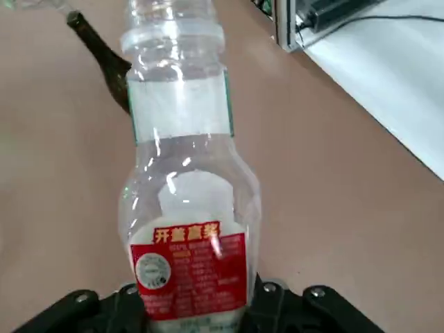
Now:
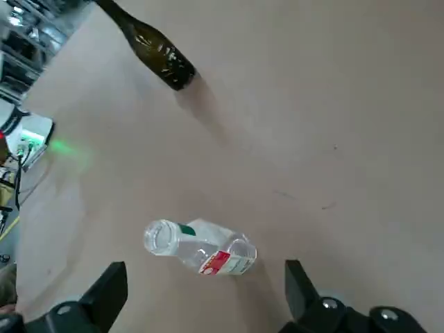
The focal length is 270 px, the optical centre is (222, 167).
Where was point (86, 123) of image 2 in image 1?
[16, 119]
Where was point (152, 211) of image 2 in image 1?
[94, 275]
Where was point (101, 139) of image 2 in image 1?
[37, 152]
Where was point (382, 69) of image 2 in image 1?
[352, 209]
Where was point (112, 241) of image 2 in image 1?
[36, 296]
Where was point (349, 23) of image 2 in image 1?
[334, 145]
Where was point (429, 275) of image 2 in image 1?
out of view
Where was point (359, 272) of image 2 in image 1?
out of view
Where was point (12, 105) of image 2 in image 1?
out of view
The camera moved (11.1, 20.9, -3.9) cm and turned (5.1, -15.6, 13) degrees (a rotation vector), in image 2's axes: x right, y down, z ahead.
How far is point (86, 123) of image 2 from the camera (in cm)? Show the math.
Match in image 1: (16, 119)
Lens distortion: small
With the camera's turn undone = (16, 119) rotated by (-5.1, 15.6, -13) degrees = (113, 181)
Shift in y = 181 - 123 = 58 px
Pixels from centre = 181 - 167 = 14 px
Depth = (focal length * move down - pixels from centre * move ahead) / shift = (270 * 20.9 - 14 * (-3.9)) / 58 = (5643 - (-54.6)) / 58 = 5697.6 / 58 = 98.2 cm
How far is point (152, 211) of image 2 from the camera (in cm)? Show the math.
Match in image 1: (94, 275)
Lens distortion: small
With the camera's turn undone = (94, 275) rotated by (-5.1, 15.6, -13) degrees = (200, 312)
Shift in y = 312 - 211 = 101 px
Pixels from centre = 312 - 167 = 145 px
Depth = (focal length * move down - pixels from centre * move ahead) / shift = (270 * 20.9 - 145 * (-3.9)) / 101 = (5643 - (-565.5)) / 101 = 6208.5 / 101 = 61.5 cm
